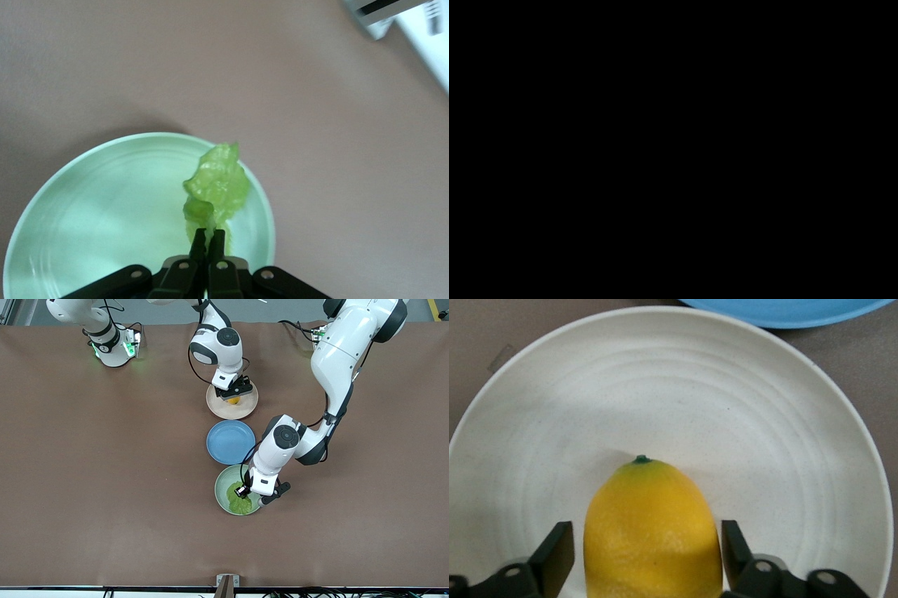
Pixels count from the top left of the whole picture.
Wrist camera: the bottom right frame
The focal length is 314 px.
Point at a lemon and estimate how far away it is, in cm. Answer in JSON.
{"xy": [652, 542], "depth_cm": 11.9}
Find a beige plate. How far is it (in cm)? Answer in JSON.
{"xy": [796, 448], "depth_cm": 16.4}
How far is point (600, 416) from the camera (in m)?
0.17
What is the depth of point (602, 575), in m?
0.12
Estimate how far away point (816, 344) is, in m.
0.17
